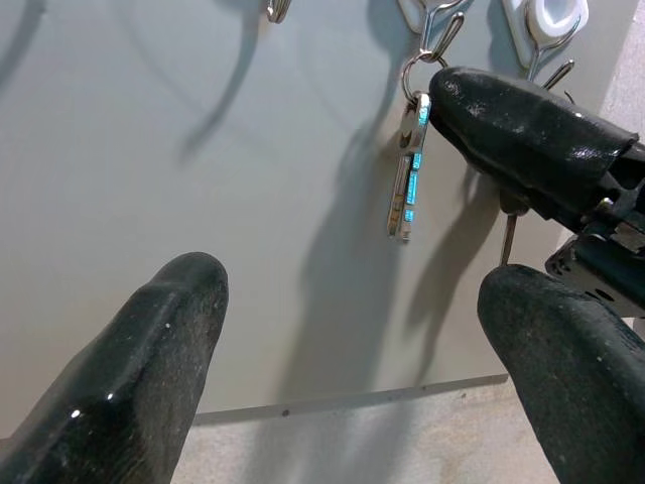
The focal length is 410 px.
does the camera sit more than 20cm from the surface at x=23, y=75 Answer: no
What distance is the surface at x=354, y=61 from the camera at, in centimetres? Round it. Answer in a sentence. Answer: The surface at x=354, y=61 sits 17cm from the camera.
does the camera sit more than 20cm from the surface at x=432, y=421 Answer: yes
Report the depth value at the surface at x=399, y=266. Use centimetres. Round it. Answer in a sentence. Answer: The depth at the surface at x=399, y=266 is 21cm.
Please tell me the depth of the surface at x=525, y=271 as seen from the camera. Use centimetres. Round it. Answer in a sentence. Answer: Seen from the camera, the surface at x=525, y=271 lies at a depth of 9cm.
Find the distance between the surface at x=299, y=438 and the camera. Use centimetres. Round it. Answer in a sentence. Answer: The camera is separated from the surface at x=299, y=438 by 22cm.
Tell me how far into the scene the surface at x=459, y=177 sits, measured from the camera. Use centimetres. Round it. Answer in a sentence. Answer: From the look of it, the surface at x=459, y=177 is 20cm from the camera.
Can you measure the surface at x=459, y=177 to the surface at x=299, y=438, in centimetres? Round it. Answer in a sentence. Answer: Between the surface at x=459, y=177 and the surface at x=299, y=438, the distance is 16cm.
